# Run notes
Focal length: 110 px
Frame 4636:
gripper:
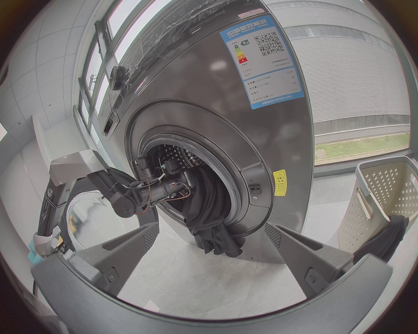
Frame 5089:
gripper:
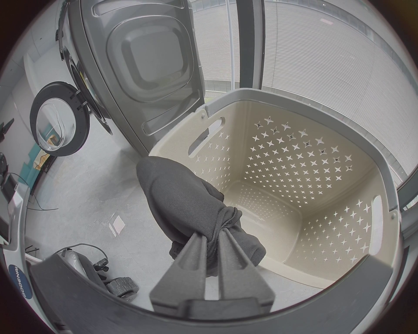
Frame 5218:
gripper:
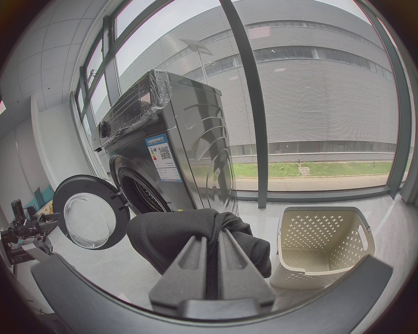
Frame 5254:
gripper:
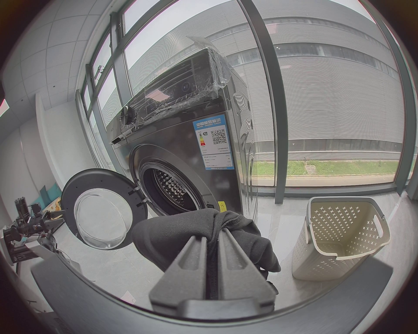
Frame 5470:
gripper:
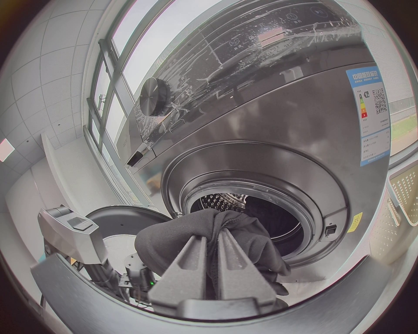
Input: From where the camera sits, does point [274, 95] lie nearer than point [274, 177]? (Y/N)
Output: Y
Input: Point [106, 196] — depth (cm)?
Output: roughly 243.7 cm
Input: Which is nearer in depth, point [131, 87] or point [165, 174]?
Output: point [165, 174]
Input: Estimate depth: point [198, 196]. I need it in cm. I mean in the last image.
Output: roughly 22.7 cm
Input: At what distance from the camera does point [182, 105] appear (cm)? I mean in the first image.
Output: roughly 16.4 cm
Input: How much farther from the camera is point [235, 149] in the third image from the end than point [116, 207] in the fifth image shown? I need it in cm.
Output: 54.0 cm
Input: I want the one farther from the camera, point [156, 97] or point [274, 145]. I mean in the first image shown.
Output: point [156, 97]
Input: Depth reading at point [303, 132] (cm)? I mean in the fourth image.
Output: roughly 59.3 cm
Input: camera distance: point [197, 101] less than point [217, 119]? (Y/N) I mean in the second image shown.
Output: N
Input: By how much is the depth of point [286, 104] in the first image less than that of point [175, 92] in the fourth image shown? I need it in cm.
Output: 8.4 cm
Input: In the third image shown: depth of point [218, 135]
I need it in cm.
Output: roughly 42.3 cm
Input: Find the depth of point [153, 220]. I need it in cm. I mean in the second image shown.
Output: roughly 40.4 cm
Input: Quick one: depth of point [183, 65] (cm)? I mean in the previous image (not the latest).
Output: roughly 16.4 cm
